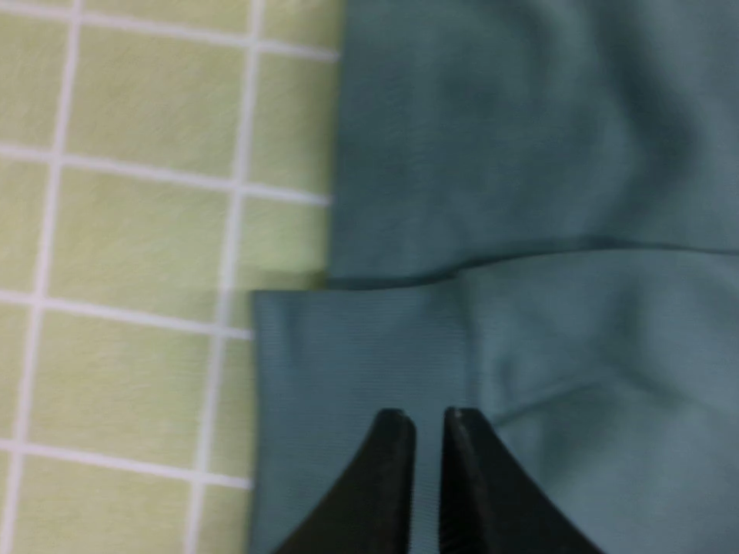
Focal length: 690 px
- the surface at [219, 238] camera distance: 193 mm.
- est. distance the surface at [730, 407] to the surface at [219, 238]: 149 mm.
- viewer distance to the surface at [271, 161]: 194 mm.
